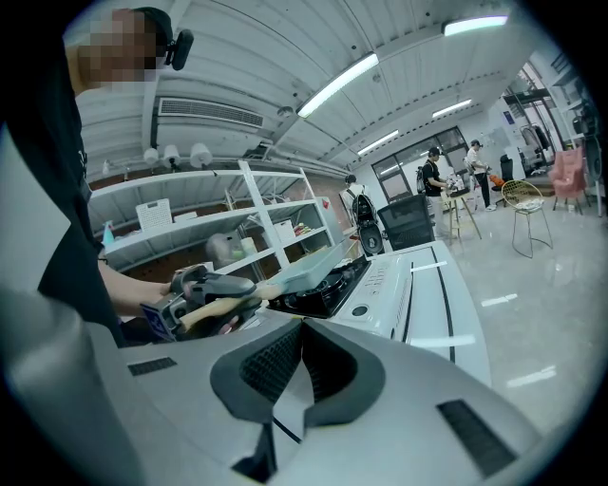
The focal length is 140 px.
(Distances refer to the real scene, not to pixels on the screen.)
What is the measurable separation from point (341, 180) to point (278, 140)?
3.649m

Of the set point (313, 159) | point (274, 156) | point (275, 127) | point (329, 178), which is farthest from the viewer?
point (329, 178)

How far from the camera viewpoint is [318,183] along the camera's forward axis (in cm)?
383.3

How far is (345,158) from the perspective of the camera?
4.105m

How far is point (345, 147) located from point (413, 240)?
129.79 inches

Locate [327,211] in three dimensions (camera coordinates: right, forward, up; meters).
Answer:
(0.364, 2.305, 0.555)

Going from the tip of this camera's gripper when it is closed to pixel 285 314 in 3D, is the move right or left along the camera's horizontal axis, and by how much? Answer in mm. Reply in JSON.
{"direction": "left", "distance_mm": 34}

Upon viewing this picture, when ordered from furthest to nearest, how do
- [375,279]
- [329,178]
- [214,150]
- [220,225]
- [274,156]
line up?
[329,178] → [274,156] → [214,150] → [220,225] → [375,279]

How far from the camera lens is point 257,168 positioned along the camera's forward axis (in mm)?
2372

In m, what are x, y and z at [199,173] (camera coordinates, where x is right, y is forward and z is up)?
(-0.870, 0.959, 0.595)

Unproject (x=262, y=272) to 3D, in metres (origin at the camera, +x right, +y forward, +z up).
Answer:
(-0.550, 1.802, -0.364)

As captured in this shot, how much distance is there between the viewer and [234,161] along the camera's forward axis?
1792 millimetres

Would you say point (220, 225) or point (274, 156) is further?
point (274, 156)

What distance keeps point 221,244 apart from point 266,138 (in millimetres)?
2231

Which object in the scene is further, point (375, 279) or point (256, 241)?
point (256, 241)

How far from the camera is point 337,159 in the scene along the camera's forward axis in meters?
4.075

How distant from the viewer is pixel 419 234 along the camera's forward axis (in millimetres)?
1217

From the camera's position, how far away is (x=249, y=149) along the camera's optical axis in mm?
1875

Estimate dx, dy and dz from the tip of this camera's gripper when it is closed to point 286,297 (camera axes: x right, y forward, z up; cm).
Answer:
(-4.0, 24.2, -8.0)

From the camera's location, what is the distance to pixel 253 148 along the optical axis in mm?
1870

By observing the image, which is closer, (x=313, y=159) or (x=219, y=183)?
(x=219, y=183)

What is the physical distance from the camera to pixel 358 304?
0.205 m

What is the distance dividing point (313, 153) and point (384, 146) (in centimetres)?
276.1

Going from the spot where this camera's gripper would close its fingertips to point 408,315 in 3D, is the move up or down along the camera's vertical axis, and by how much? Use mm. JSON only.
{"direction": "down", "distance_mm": 80}

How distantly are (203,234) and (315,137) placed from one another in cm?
297.8

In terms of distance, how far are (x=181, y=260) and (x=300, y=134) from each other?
293.4 centimetres

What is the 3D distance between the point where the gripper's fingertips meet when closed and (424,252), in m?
0.540
